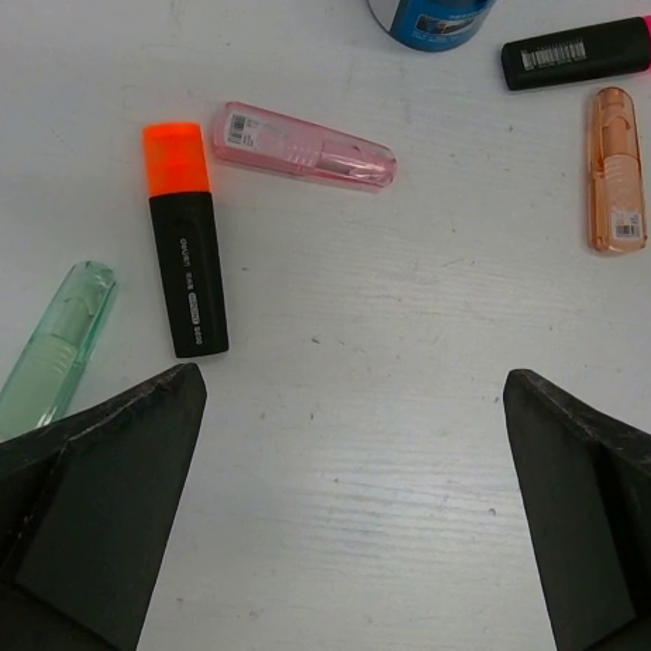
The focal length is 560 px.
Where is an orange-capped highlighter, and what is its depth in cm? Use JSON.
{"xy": [182, 217], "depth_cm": 24.2}
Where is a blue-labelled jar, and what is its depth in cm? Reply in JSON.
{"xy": [433, 13], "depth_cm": 24.4}
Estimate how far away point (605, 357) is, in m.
0.285
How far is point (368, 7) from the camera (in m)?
0.273
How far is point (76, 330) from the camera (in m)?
0.240
